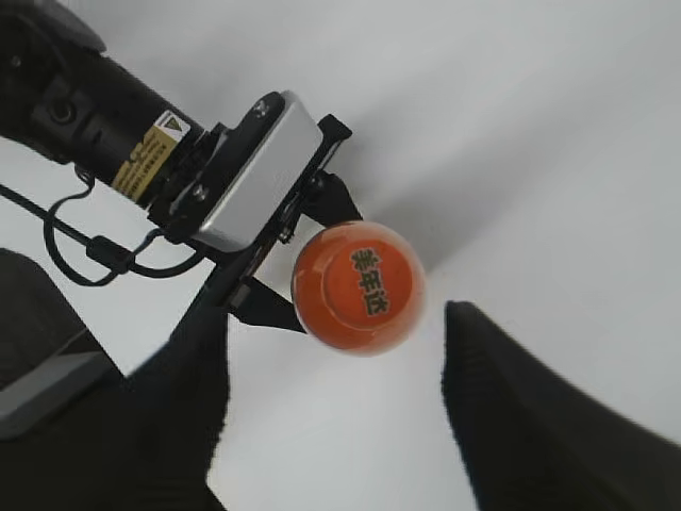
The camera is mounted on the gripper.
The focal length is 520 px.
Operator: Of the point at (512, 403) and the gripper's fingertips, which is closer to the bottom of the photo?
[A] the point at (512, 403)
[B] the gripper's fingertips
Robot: A
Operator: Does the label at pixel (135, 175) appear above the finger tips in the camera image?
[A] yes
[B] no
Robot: A
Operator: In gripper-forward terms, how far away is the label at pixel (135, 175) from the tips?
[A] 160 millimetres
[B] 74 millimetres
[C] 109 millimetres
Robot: A
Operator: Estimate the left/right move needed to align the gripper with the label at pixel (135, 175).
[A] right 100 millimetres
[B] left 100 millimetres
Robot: B
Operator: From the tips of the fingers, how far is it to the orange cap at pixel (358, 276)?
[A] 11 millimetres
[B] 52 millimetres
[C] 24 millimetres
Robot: B
